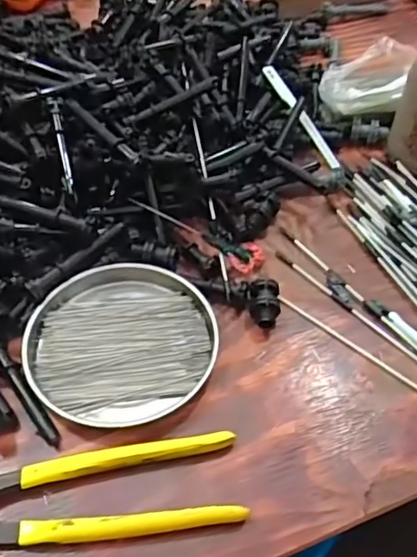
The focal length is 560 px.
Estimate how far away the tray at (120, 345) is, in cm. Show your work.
Opposite edges: (20, 345), (219, 345)
Actual size ≈ 14.7 cm
Apparent size = 219 - 20 = 199 px
Depth = focal length × actual size / apparent size = 560 × 14.7 / 199 = 41.4 cm
